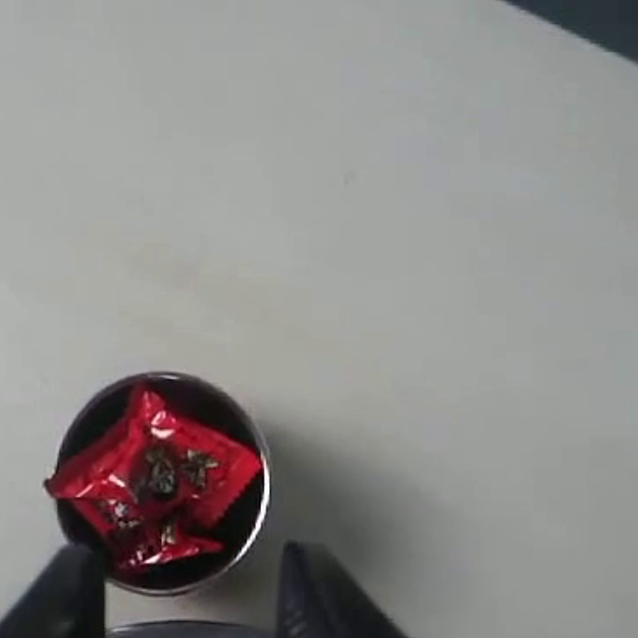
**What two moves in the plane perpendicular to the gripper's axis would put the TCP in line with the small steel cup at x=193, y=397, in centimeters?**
Move the gripper 0.1 centimeters right and 2.4 centimeters down.

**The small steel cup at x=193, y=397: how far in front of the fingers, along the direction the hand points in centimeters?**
13.8 centimeters along the approach axis.

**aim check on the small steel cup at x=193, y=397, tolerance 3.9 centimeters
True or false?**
True

